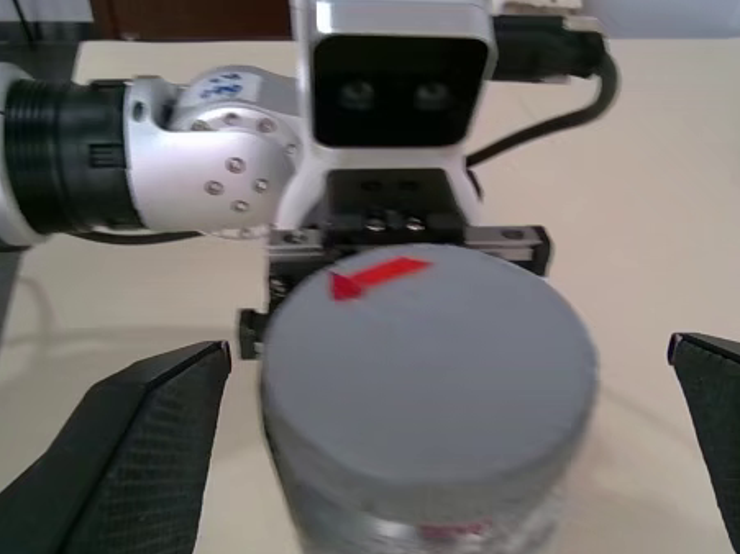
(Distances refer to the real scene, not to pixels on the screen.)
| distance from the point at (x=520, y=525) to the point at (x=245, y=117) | 7 in |
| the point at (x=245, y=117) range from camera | 9 in |
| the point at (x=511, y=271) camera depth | 4 in |
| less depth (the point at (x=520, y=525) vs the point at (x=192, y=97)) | the point at (x=520, y=525) |
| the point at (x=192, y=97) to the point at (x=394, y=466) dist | 8 in |
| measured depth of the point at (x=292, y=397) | 3 in |
